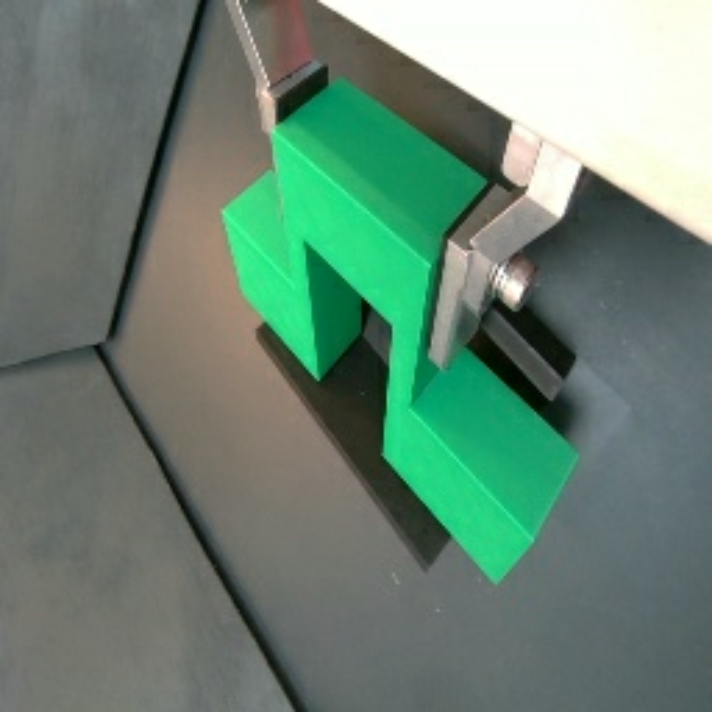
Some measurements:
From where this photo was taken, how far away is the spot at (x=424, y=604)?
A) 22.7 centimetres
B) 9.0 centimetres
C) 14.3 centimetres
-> A
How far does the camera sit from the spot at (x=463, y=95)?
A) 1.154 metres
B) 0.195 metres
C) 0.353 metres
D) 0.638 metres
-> B
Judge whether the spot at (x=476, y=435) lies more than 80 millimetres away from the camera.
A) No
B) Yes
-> B
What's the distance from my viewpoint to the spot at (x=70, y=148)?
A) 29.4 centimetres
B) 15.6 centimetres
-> A
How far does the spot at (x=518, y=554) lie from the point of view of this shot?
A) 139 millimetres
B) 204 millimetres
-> A
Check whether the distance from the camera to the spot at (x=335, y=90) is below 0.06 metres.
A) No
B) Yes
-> A
